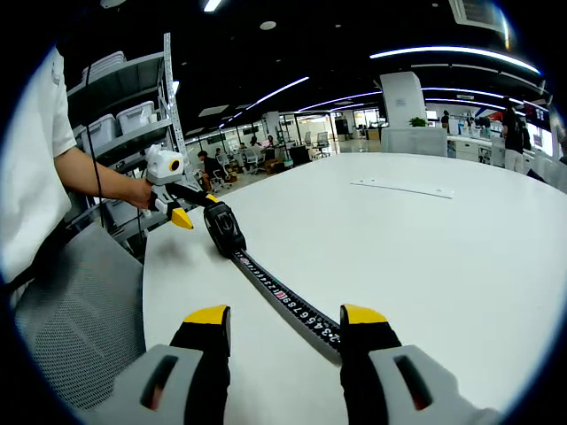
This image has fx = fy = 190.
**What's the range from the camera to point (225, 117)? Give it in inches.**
196.0 inches.

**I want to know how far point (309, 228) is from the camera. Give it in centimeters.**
33.2 centimeters.

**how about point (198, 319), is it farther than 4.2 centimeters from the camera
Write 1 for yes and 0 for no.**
1

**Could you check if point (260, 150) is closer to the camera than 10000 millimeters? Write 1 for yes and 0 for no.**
1

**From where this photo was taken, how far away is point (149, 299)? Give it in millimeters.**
224 millimeters.

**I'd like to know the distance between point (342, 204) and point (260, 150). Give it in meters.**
5.321 meters.

